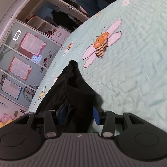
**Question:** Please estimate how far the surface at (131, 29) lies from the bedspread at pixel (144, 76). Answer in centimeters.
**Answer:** The distance is about 13.6 cm.

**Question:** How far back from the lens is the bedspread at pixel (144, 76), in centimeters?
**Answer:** Approximately 10.9 cm.

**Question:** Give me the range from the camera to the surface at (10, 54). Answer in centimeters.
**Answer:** About 189.0 cm from the camera.

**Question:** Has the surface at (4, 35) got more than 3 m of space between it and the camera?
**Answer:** nope

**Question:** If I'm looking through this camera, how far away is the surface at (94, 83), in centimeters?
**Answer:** Its depth is about 20.2 cm.

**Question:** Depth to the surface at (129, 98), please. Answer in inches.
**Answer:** About 4.5 in.

